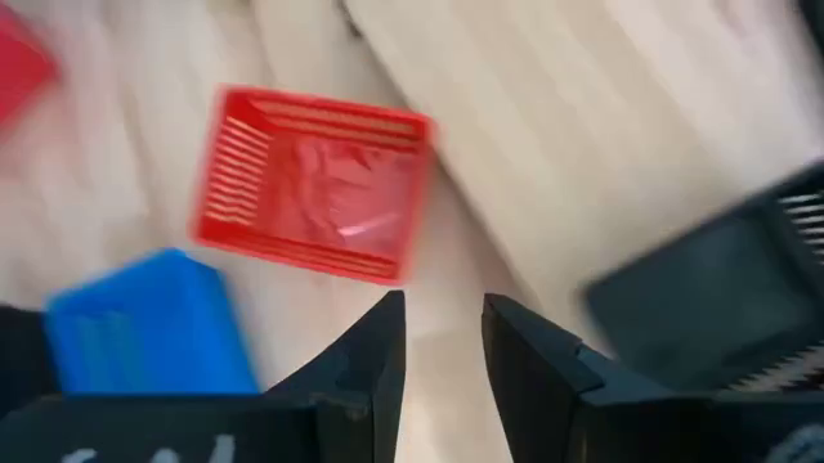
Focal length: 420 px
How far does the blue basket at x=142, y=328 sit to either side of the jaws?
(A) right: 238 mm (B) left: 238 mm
(B) left: 238 mm

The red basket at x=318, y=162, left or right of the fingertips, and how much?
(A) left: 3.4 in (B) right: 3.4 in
(A) left: 3.4 in

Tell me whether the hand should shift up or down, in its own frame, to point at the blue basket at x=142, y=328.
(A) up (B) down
(B) down

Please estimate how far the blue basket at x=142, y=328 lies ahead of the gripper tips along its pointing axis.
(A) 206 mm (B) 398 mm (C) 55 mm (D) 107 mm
(A) 206 mm

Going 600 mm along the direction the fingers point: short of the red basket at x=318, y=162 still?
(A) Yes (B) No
(B) No

